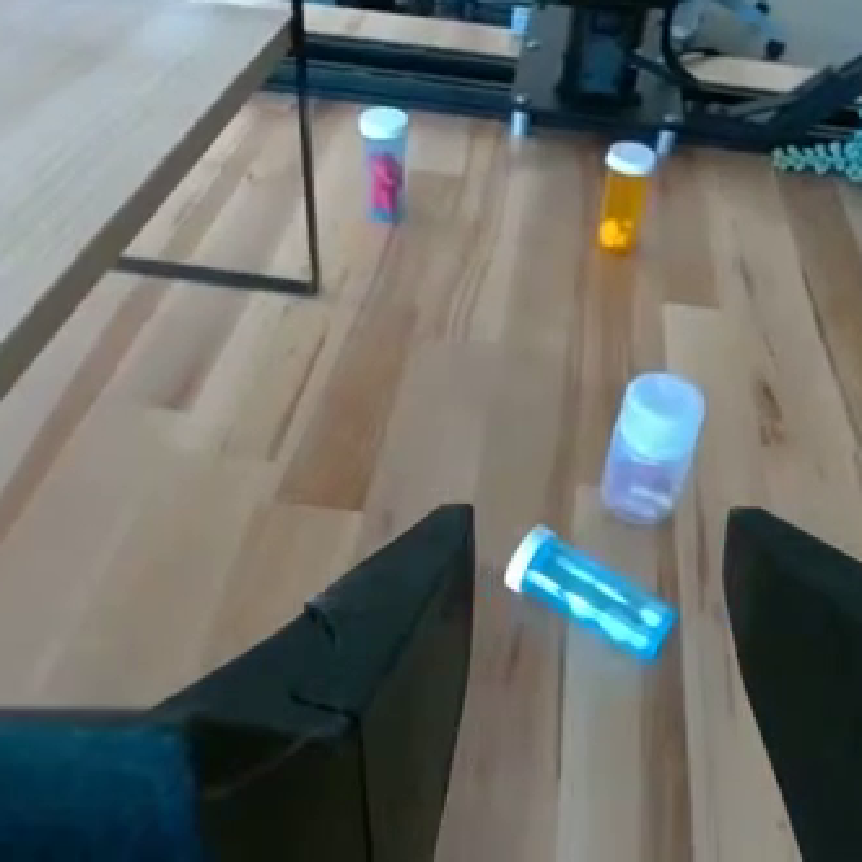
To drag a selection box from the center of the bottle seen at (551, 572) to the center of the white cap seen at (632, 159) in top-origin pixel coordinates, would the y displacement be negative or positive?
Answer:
negative
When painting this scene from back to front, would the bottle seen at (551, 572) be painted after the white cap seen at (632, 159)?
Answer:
yes
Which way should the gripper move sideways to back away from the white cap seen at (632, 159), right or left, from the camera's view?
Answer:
left
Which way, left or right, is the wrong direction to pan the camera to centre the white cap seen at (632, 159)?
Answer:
left
